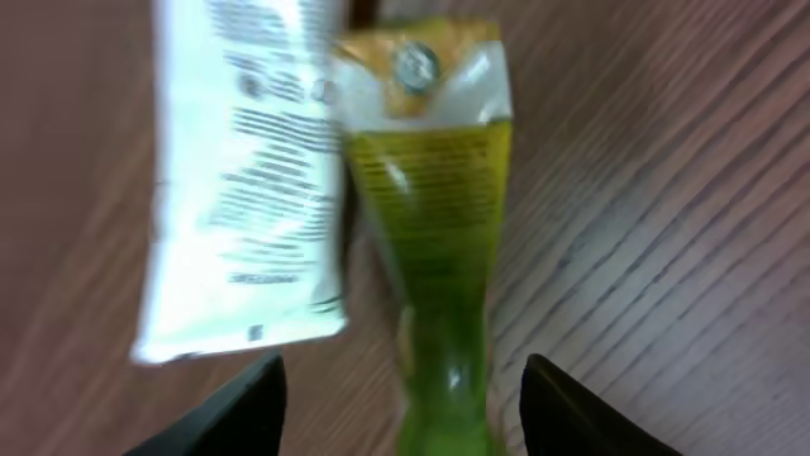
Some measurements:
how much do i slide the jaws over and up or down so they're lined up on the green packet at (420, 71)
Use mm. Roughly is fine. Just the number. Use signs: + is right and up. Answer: 4, 64
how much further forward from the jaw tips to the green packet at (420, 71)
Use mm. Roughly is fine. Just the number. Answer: 26
